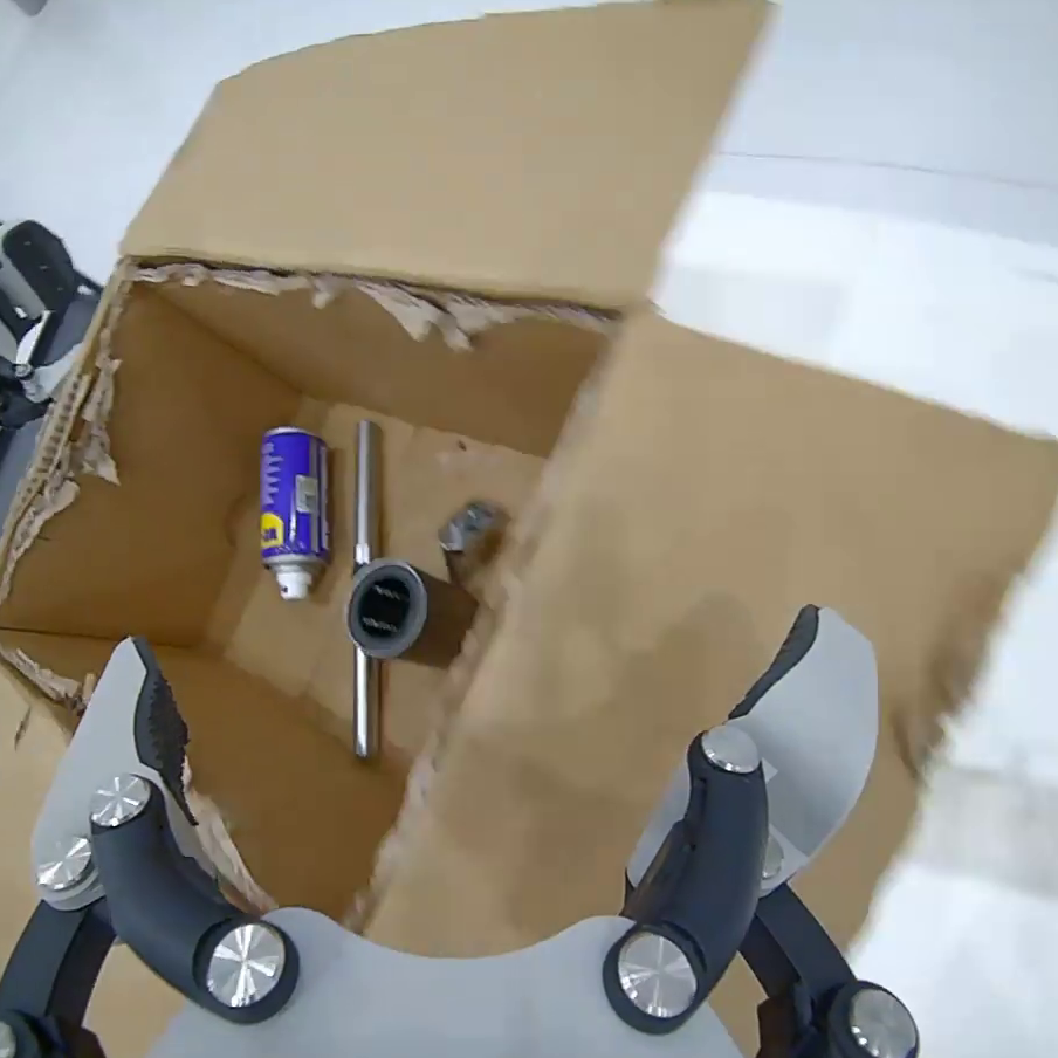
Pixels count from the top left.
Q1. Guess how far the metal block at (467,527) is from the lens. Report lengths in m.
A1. 0.33 m

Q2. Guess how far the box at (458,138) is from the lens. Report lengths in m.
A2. 0.20 m

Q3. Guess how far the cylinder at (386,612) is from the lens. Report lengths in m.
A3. 0.31 m

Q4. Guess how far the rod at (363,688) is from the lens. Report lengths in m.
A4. 0.36 m

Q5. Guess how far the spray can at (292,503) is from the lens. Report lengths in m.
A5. 0.37 m

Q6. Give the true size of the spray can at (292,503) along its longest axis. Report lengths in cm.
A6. 12 cm

